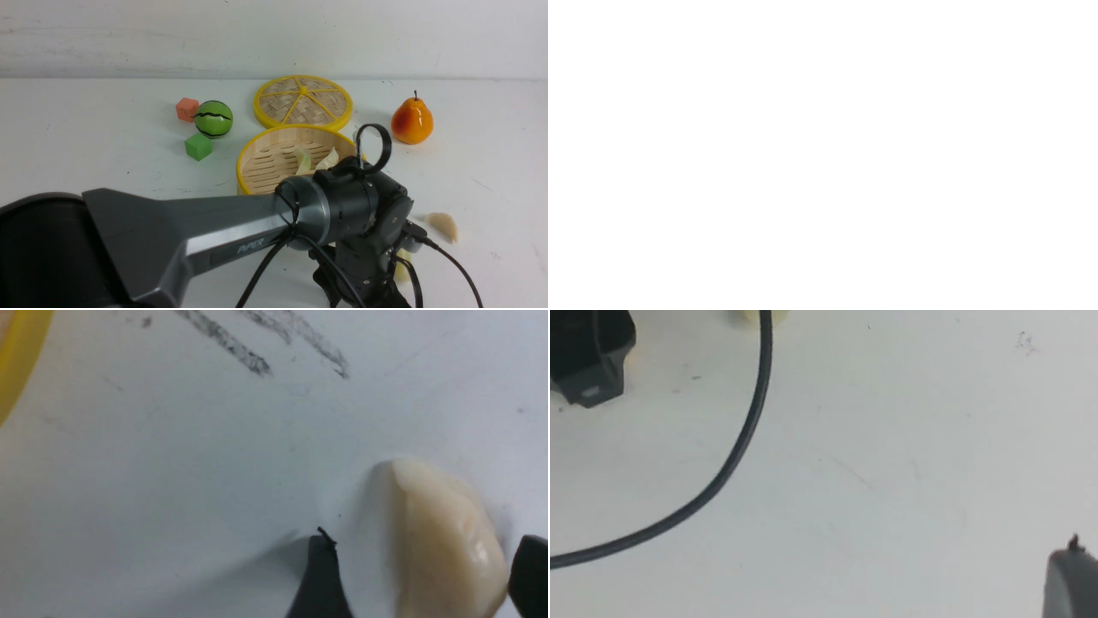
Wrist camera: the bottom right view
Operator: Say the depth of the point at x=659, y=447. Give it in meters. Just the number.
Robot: 0.400
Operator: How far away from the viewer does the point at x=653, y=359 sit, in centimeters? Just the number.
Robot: 41.7
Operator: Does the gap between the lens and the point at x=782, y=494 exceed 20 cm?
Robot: yes
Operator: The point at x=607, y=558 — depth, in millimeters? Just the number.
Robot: 378
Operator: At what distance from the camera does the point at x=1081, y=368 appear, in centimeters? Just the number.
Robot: 44.1
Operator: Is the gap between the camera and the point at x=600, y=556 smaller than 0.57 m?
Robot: yes
